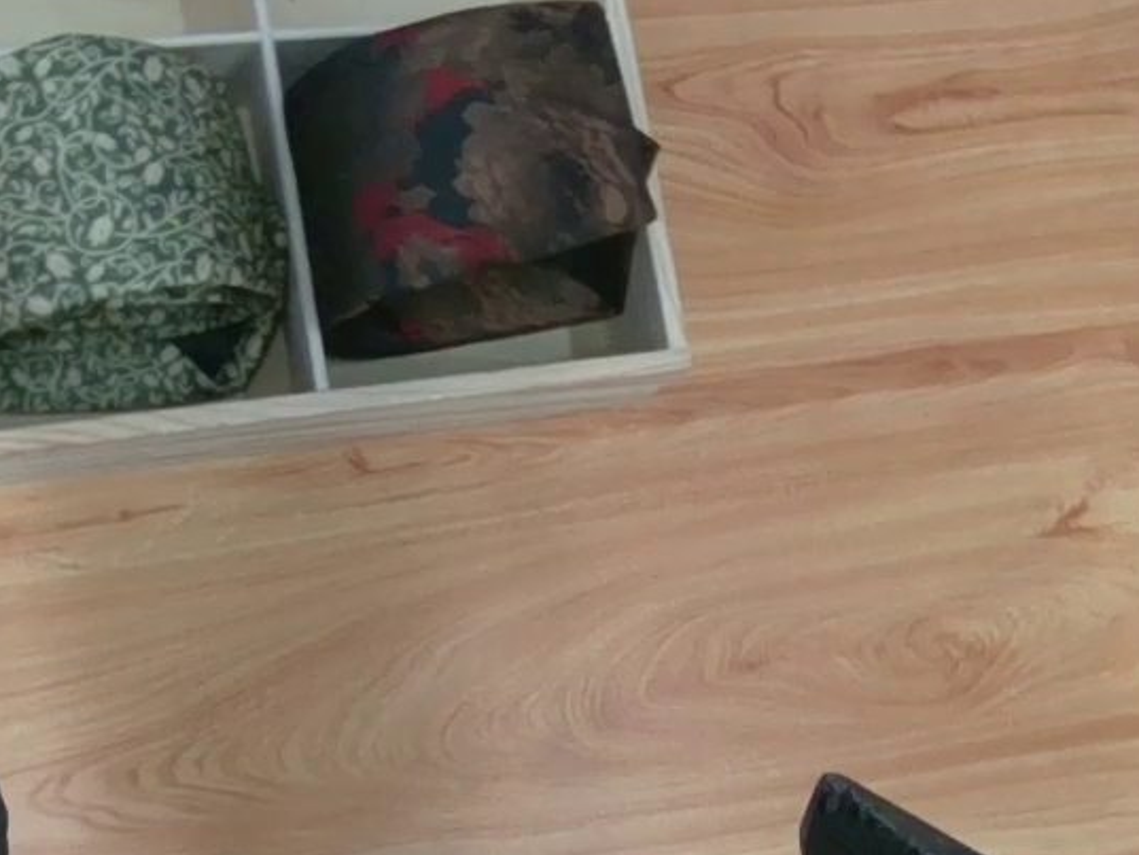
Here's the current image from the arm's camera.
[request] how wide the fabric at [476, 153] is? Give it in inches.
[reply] approximately 4.2in
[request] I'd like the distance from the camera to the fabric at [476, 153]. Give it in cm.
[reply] approximately 36.5cm
